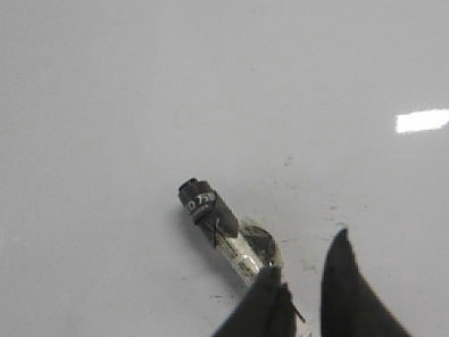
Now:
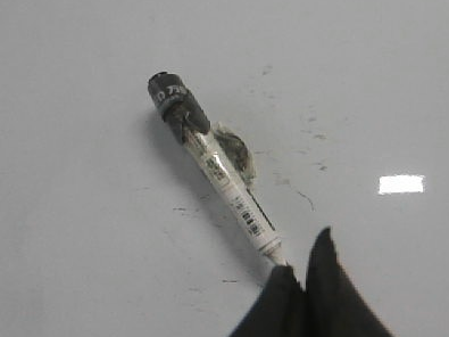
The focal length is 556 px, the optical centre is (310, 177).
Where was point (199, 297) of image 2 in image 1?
out of view
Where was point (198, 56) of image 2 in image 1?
[221, 151]
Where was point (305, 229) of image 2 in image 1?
hidden
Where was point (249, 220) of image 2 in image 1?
hidden
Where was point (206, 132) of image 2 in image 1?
[235, 235]
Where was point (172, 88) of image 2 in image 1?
[201, 197]
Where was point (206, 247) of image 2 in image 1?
hidden
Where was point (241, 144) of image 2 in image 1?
[268, 237]
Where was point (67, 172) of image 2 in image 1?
[110, 267]
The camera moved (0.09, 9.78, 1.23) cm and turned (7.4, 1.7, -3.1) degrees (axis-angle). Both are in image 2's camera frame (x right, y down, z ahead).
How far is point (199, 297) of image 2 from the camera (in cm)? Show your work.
In image 1: out of view, so can't triangulate
Depth ≈ 31.9 cm
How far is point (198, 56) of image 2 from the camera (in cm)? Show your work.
In image 1: (221, 151)
Lens distortion: small
Without the rotation = (221, 151) rotated by (-7.4, -1.7, 3.1) degrees = (203, 218)
Shift in y = 218 − 56 = 162 px
Pixels from centre = 218 − 177 = 41 px
Depth = (focal length × move down − pixels from centre × move ahead) ÷ shift = (556 × 9.78 − 41 × 1.23) ÷ 162 = (5437.68 − 50.43) ÷ 162 = 5387.25 ÷ 162 = 33.3 cm
